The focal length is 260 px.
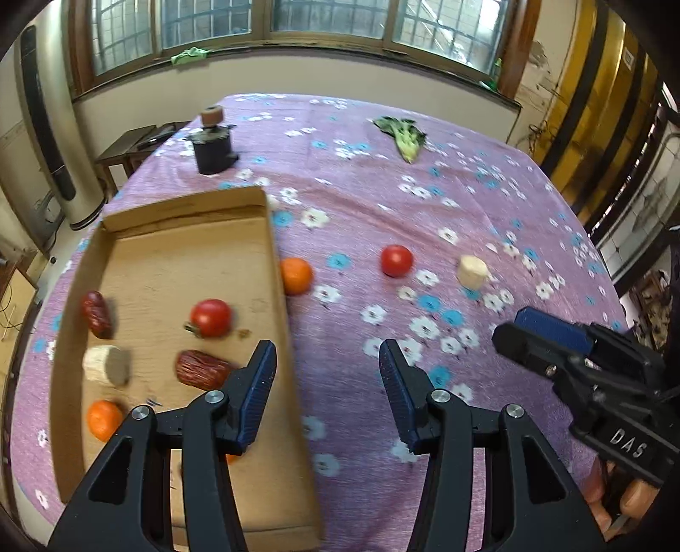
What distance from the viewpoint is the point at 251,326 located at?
202 mm

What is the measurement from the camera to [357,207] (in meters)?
0.293

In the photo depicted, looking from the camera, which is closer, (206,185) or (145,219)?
(145,219)

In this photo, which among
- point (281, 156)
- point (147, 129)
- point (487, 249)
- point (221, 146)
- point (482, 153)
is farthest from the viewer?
point (147, 129)

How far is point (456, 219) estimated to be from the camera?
30.8 centimetres

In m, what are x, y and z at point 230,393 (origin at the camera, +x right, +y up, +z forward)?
(-0.033, -0.039, 0.079)

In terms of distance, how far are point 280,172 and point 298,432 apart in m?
0.299

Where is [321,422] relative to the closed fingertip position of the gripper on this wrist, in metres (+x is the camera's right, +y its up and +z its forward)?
(-0.004, -0.066, 0.034)

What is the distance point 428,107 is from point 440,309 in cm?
127.6

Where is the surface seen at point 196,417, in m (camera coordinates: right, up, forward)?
(-0.040, -0.042, 0.064)

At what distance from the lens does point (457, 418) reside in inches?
2.53

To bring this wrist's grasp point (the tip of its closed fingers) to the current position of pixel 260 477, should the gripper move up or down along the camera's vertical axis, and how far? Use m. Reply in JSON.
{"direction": "down", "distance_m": 0.100}

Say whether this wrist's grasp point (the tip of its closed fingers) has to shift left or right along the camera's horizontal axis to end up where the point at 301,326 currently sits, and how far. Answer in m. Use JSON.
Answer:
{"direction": "left", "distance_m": 0.020}

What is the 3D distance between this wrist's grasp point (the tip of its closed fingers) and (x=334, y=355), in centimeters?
7.1

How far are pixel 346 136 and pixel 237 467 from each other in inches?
19.35

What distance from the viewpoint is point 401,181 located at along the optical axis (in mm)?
348

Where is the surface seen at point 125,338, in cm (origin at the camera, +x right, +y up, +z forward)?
(-17.7, -5.2, 17.6)

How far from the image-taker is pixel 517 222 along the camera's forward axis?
33.8 cm

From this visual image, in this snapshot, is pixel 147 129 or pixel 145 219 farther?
pixel 147 129

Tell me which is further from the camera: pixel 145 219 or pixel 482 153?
pixel 482 153

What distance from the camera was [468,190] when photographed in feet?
1.204

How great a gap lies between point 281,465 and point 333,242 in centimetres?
20.8

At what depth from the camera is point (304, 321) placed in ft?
0.693

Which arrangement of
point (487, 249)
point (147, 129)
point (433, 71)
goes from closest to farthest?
point (487, 249)
point (433, 71)
point (147, 129)

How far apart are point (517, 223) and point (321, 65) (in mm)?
1142

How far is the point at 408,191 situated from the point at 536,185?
1.374 ft

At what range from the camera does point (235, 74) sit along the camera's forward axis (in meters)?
0.950
